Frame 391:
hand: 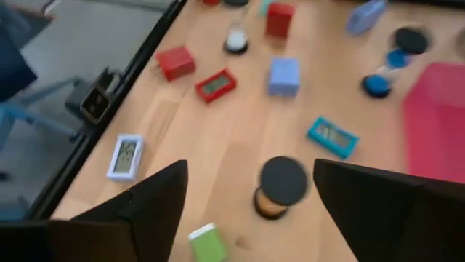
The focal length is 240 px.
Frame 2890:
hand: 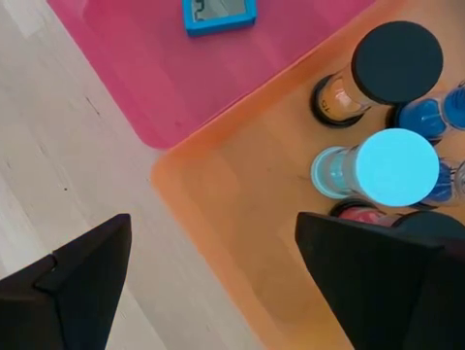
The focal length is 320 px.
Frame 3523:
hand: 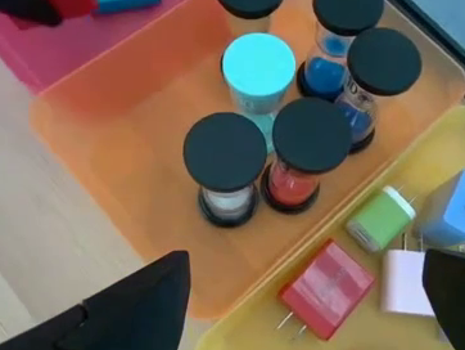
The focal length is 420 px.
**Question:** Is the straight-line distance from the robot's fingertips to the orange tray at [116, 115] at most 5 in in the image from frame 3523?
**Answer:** No.

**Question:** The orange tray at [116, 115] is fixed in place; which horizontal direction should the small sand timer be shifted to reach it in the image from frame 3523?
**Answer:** Left.

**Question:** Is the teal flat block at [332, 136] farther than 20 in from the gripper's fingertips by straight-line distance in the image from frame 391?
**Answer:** No.

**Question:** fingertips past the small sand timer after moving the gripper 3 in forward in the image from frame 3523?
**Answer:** No.

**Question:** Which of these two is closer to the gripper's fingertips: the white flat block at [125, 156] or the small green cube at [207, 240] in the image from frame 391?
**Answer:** The small green cube.

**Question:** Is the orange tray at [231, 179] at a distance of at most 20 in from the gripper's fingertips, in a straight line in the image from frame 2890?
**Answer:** Yes.

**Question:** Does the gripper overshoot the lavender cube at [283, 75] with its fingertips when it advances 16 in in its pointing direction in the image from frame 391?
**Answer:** Yes.

